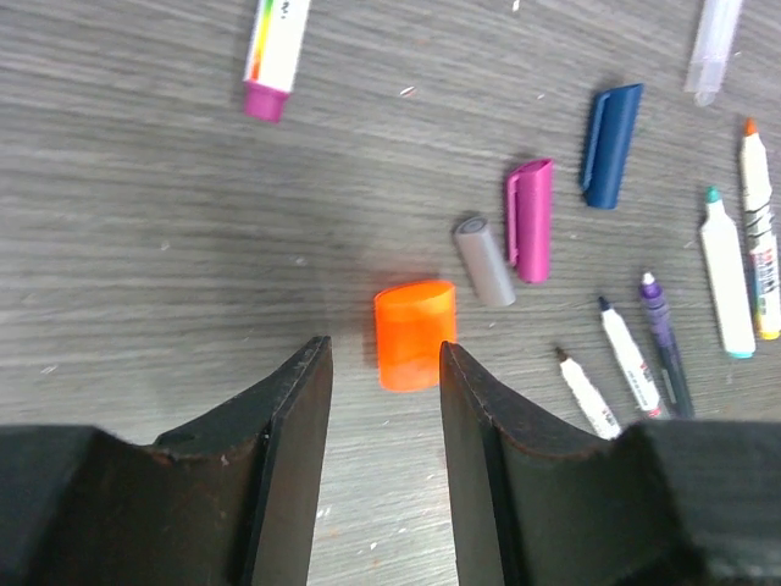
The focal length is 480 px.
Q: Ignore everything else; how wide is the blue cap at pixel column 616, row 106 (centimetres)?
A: 1.4 centimetres
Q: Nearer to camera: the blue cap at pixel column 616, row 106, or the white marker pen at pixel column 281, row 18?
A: the white marker pen
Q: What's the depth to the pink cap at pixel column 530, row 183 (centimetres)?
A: 15.2 centimetres
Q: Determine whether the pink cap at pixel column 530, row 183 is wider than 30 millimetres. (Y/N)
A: N
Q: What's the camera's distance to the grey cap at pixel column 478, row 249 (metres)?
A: 0.152 metres
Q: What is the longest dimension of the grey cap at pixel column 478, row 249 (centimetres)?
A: 3.2 centimetres
